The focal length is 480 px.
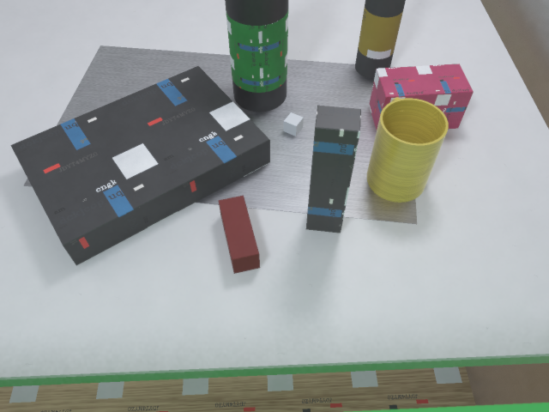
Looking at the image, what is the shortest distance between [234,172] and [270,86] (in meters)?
0.158

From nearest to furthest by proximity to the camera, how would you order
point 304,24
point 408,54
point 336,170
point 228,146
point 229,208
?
point 336,170 → point 229,208 → point 228,146 → point 408,54 → point 304,24

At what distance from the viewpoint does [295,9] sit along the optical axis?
95.0cm

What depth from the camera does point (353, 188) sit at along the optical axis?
0.683m

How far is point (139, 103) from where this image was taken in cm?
71.6

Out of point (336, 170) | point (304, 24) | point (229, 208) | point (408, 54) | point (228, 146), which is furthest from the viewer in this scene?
point (304, 24)

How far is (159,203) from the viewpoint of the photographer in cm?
62.4

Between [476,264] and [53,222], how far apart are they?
20.80 inches

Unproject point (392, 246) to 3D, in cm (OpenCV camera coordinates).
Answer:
(15.3, 5.3, 62.7)

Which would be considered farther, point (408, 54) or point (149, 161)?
point (408, 54)

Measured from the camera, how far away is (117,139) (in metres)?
0.673

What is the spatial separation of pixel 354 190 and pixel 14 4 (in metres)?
0.789

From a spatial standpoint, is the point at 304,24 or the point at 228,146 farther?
the point at 304,24

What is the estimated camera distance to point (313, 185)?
56.5 centimetres

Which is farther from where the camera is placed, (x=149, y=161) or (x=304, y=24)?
(x=304, y=24)

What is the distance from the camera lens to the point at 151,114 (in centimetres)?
70.2

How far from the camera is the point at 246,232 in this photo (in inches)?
23.57

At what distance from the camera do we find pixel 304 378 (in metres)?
1.234

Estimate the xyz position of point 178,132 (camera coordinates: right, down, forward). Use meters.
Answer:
(-0.135, -0.103, 0.680)

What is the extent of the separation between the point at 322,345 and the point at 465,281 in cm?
19.8

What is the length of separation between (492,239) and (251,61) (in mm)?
412

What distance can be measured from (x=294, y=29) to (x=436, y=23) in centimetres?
27.0

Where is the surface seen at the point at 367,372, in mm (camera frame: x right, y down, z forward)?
(239, 427, 1242)
